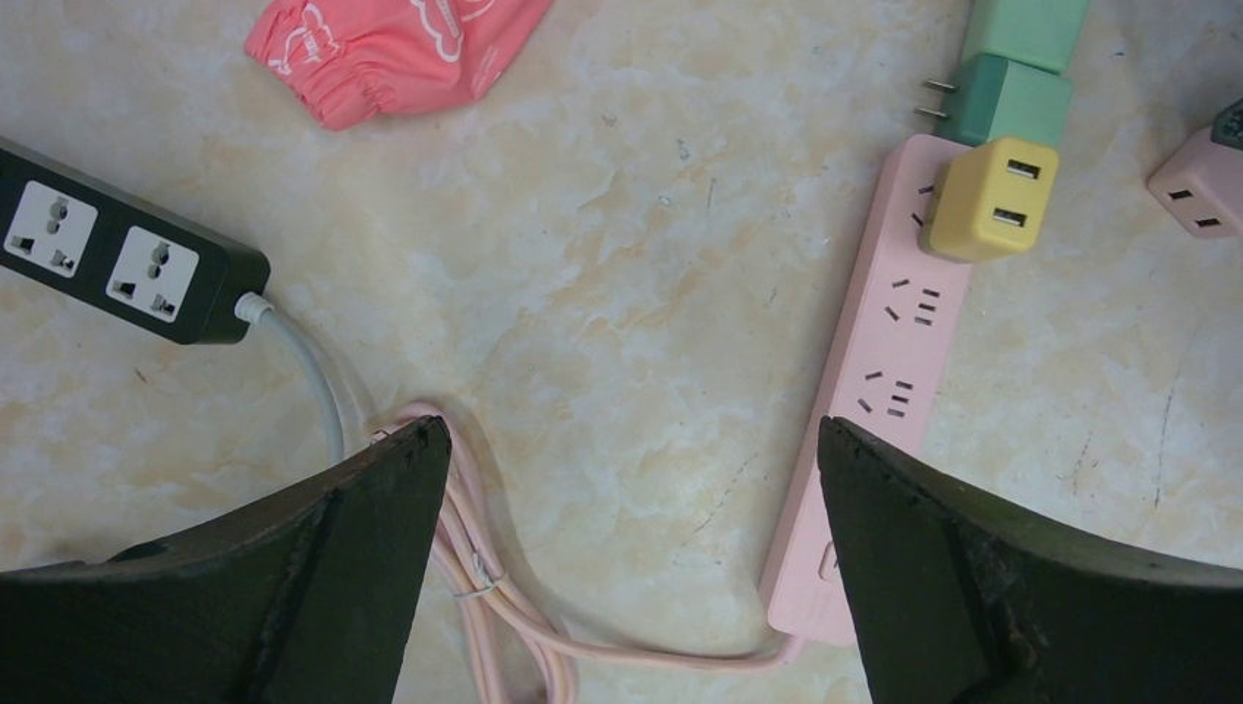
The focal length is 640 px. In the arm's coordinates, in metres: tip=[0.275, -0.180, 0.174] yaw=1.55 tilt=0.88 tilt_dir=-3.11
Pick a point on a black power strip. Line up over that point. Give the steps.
Black power strip: pixel (117, 250)
Going straight down, the gripper lands at: (650, 393)
Error right in the picture ~ -0.235 m
Error up in the picture ~ 0.065 m
Picture right, in the arm's axes = (cos(yaw), sin(yaw)) = (cos(1.55), sin(1.55)) = (0.021, 1.000)
Picture up, in the arm's axes = (-sin(yaw), cos(yaw)) = (-1.000, 0.021)
Move = error right * picture right + error up * picture up = -0.235 * (0.021, 1.000) + 0.065 * (-1.000, 0.021) = (-0.070, -0.234) m
New position = tip + move = (0.275, -0.180) + (-0.070, -0.234) = (0.205, -0.414) m
Distance to move = sqrt((-0.070)**2 + (-0.234)**2) = 0.244 m
Lined up to begin with (within 0.02 m)? 0.244 >= 0.02, so no
